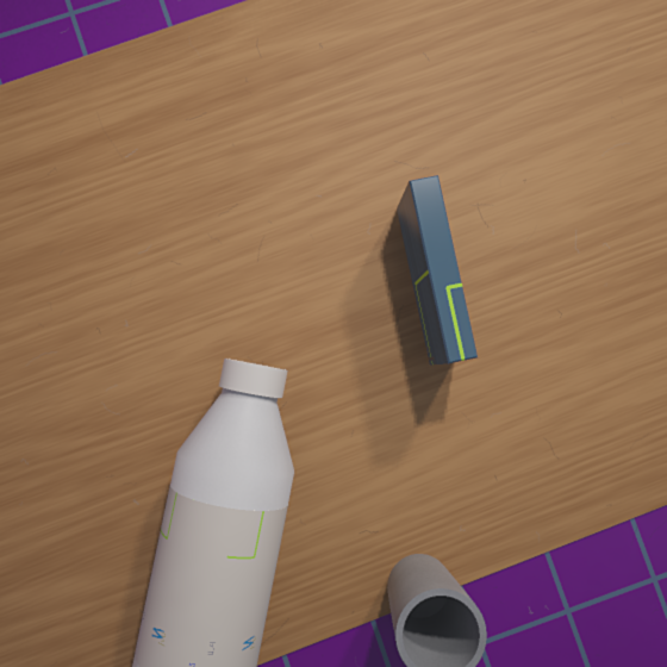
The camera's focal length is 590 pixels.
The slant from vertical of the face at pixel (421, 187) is 90 deg.
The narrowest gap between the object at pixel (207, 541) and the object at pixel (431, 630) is 0.055 m.
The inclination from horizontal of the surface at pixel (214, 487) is 8 deg.
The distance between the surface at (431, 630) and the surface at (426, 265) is 0.172 m.
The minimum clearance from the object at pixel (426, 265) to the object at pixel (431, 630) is 0.093 m.
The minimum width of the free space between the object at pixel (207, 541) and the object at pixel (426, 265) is 0.071 m.
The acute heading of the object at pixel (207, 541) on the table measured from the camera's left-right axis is 79 deg.
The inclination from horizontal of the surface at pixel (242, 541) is 26 deg.
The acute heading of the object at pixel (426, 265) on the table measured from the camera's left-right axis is 79 deg.
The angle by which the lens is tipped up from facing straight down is 4 deg.
